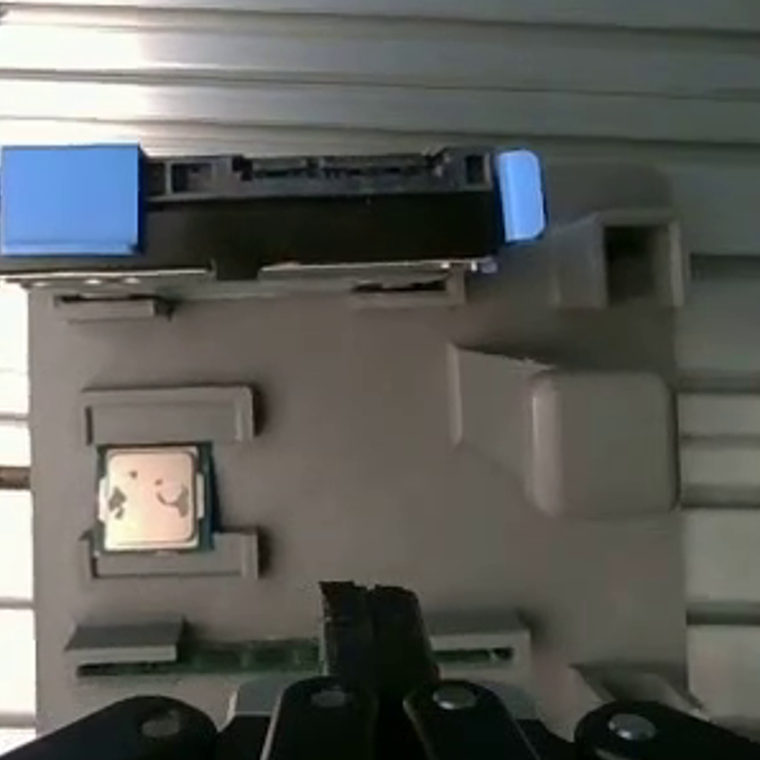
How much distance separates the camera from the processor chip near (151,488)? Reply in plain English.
That's 0.326 metres.

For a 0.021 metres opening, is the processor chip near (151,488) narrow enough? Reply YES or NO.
NO.

